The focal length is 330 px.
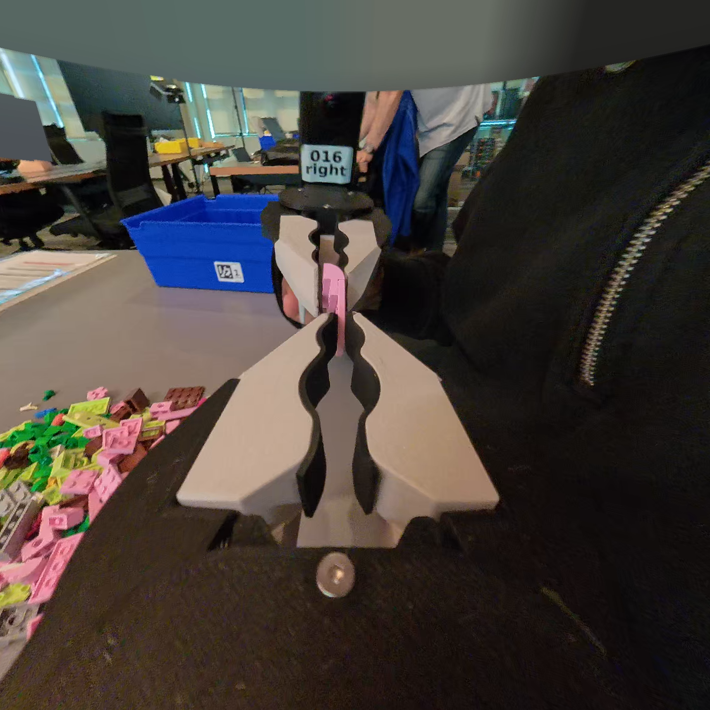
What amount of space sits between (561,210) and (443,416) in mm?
162

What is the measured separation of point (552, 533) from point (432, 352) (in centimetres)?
32.6

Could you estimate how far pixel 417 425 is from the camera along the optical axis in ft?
0.269

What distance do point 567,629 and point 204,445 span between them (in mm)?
70

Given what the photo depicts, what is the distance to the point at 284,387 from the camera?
0.091m

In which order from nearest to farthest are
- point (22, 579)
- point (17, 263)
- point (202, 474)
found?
point (202, 474)
point (22, 579)
point (17, 263)

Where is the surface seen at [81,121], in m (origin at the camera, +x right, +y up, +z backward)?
(-4.073, 3.465, -4.698)

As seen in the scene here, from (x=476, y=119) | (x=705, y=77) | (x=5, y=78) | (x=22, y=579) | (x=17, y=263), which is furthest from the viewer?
(x=5, y=78)

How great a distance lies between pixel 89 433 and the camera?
0.832ft

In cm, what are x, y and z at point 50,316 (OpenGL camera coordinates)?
(-41.6, 5.3, -43.5)

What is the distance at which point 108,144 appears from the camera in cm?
169.0

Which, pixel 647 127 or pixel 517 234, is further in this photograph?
pixel 517 234

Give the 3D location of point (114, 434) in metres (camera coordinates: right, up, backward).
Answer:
(-0.182, -0.060, -0.245)

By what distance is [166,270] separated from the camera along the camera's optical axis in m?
0.489

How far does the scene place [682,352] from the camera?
0.121 meters

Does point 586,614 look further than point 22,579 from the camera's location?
No

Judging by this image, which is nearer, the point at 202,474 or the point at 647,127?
the point at 202,474

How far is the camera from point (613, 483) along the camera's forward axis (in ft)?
0.465

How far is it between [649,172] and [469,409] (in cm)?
14.0

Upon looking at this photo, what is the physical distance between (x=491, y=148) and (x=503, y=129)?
301mm

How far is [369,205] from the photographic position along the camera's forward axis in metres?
0.248

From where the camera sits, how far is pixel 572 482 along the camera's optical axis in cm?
16.0

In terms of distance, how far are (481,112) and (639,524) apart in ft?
6.792
